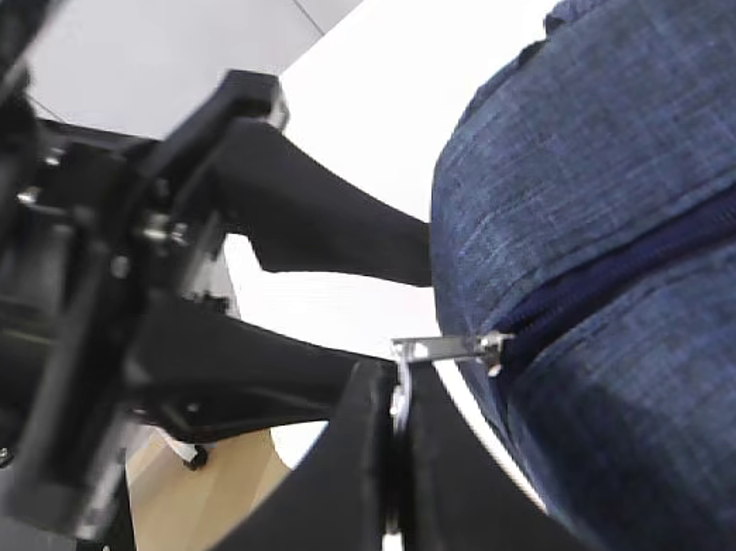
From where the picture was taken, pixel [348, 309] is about 488 millimetres away.
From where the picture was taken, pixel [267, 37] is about 1141 millimetres away.
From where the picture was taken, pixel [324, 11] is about 1125 millimetres away.
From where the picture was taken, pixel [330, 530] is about 72 millimetres away.
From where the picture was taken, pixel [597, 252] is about 118 millimetres away.
